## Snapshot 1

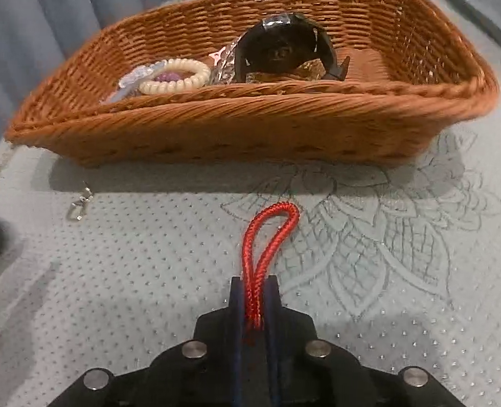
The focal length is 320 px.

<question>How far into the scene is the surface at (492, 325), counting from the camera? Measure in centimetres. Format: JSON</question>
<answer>{"answer_cm": 9.3}</answer>
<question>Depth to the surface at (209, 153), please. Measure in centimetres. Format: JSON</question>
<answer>{"answer_cm": 17.1}</answer>
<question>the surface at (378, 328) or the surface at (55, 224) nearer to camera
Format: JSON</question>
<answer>{"answer": "surface at (378, 328)"}</answer>
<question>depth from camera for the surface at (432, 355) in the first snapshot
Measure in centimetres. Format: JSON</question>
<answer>{"answer_cm": 9.4}</answer>
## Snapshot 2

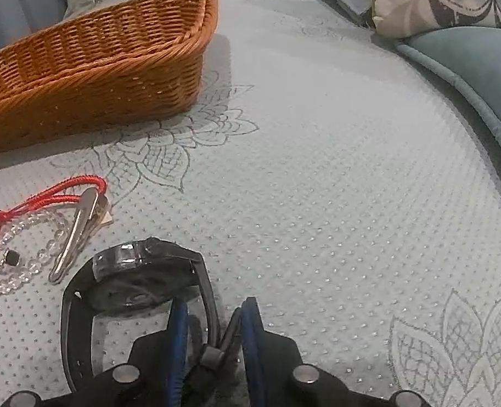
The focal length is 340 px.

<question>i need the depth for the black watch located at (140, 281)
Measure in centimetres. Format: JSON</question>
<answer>{"answer_cm": 11.3}</answer>
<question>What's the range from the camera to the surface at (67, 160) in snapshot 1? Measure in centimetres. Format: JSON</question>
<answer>{"answer_cm": 22.9}</answer>
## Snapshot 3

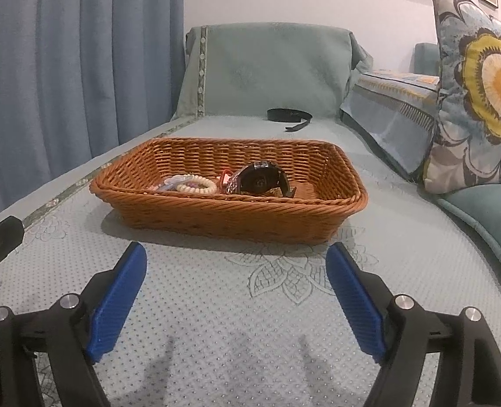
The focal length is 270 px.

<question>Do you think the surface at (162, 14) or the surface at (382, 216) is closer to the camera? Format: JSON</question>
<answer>{"answer": "surface at (382, 216)"}</answer>
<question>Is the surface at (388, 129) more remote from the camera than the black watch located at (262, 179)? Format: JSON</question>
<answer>{"answer": true}</answer>
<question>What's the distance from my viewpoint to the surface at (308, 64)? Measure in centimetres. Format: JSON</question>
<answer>{"answer_cm": 103.8}</answer>
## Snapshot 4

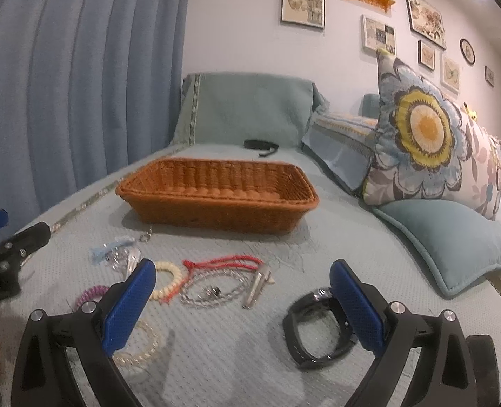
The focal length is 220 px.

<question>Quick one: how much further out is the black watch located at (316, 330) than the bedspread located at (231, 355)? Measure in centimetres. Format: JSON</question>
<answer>{"answer_cm": 2.4}</answer>
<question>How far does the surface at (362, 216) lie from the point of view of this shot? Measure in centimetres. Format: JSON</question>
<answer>{"answer_cm": 41.1}</answer>
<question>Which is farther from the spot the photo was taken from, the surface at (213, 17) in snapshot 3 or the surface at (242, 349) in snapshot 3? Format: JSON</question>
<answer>{"answer": "surface at (213, 17) in snapshot 3"}</answer>
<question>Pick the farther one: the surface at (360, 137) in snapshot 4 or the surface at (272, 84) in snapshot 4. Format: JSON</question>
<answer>{"answer": "surface at (272, 84) in snapshot 4"}</answer>
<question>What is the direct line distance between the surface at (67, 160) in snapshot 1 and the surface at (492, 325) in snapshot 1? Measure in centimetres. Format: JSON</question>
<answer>{"answer_cm": 29.7}</answer>
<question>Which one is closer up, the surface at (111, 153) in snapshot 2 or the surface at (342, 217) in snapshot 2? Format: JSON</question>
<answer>{"answer": "surface at (342, 217) in snapshot 2"}</answer>
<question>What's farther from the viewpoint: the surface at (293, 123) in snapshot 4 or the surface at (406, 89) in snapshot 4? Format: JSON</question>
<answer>{"answer": "surface at (293, 123) in snapshot 4"}</answer>
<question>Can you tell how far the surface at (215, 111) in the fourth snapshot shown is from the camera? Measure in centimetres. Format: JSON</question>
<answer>{"answer_cm": 113.7}</answer>
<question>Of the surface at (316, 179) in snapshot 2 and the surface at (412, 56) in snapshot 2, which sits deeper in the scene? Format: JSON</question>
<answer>{"answer": "surface at (412, 56) in snapshot 2"}</answer>
